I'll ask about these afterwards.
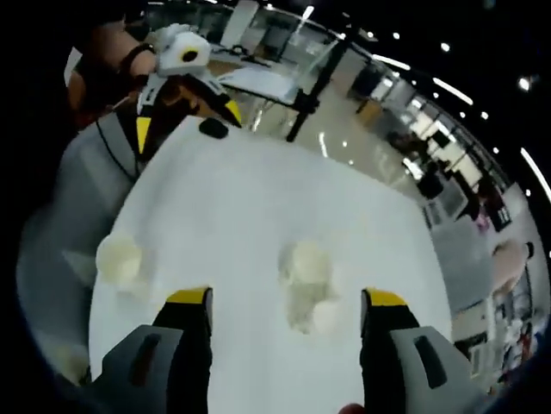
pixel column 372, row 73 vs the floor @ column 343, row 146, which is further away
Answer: pixel column 372, row 73
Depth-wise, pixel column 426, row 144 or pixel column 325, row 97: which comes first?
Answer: pixel column 426, row 144
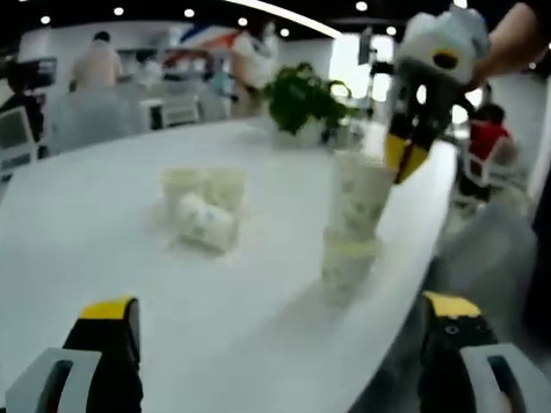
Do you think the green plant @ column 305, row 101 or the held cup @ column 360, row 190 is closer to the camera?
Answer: held cup
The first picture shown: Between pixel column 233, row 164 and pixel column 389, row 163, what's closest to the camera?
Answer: pixel column 233, row 164
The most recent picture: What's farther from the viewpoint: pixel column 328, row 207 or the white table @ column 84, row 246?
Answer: pixel column 328, row 207
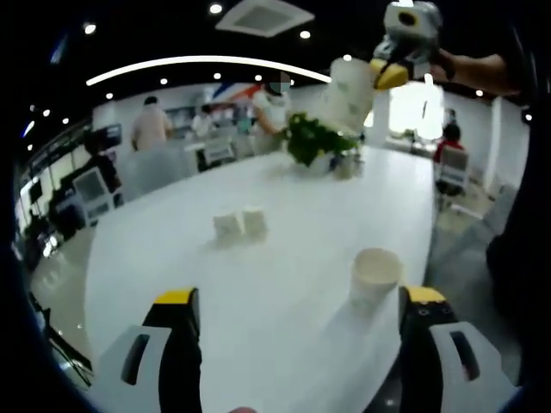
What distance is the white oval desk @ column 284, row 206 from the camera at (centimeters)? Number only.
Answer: 60
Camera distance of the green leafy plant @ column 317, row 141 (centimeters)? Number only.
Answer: 75
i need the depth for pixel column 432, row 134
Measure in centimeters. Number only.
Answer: 350
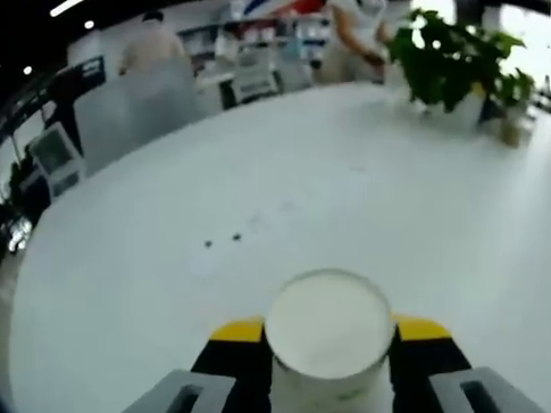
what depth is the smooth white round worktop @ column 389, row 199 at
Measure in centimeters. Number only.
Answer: 27
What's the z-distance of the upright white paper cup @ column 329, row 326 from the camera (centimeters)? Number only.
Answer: 8
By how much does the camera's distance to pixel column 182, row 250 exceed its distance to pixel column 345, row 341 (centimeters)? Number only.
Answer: 19
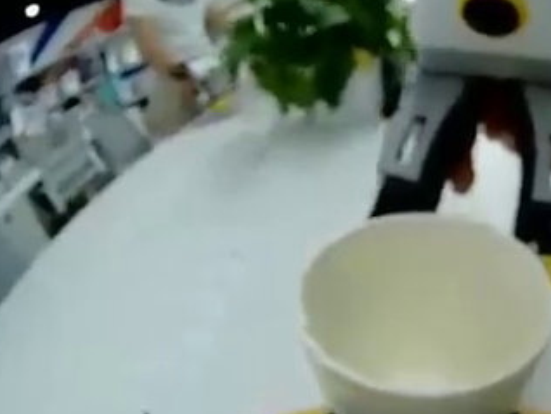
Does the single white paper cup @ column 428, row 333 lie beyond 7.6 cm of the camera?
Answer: Yes.
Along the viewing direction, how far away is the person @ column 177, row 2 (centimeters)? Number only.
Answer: 119
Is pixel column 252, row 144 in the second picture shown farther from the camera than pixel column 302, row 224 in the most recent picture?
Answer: Yes.
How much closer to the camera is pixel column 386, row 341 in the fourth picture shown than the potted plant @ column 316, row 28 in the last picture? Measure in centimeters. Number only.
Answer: 42
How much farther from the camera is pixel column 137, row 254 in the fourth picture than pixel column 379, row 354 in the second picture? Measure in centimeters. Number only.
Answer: 5
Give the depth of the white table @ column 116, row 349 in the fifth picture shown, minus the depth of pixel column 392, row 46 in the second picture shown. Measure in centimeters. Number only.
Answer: -390
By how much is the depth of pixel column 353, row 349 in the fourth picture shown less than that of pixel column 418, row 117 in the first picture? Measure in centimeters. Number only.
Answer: 361
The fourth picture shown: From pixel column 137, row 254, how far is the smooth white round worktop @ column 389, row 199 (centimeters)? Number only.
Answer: 32
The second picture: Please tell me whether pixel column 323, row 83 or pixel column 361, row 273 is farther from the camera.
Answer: pixel column 323, row 83
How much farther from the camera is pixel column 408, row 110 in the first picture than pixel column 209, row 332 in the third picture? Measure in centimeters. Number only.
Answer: 356
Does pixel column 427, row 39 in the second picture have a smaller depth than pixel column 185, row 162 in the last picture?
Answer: Yes.
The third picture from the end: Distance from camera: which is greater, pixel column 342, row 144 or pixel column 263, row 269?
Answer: pixel column 342, row 144
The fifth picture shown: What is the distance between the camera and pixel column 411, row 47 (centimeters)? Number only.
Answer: 57
